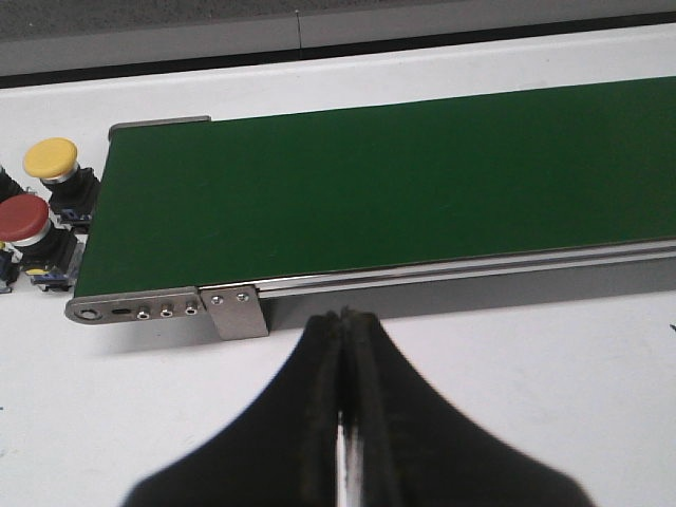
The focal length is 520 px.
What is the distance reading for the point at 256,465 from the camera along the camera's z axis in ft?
0.205

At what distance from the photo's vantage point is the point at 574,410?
1.085 feet

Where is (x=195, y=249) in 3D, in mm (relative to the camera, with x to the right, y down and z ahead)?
(-92, 13, 332)

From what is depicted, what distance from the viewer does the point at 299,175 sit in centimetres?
36.8

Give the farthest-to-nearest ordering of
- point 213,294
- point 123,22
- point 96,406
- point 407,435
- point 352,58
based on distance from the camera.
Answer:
point 352,58
point 123,22
point 96,406
point 213,294
point 407,435

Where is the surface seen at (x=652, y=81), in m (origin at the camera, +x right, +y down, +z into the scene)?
(0.246, -0.117, 0.411)

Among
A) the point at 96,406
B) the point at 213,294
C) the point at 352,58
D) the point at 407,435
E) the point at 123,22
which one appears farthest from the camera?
the point at 352,58

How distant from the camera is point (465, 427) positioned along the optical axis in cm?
7.1

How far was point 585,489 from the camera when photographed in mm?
303

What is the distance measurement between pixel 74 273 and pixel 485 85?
1.345ft

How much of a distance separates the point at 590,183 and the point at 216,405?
29.0 centimetres

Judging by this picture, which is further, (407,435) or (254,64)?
(254,64)

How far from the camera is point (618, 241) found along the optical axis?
322 mm

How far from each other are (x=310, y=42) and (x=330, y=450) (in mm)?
533

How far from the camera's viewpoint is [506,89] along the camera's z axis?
0.518 metres

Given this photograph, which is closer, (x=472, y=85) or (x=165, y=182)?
(x=165, y=182)

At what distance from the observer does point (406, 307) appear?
1.246 feet

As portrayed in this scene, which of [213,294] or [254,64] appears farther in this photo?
[254,64]

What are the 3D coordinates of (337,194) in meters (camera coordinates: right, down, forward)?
(-0.001, -0.024, 0.356)

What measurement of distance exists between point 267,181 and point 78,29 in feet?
0.961

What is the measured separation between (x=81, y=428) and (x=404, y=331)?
0.221 metres

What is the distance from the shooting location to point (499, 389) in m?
0.341

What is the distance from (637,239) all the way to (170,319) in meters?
0.318
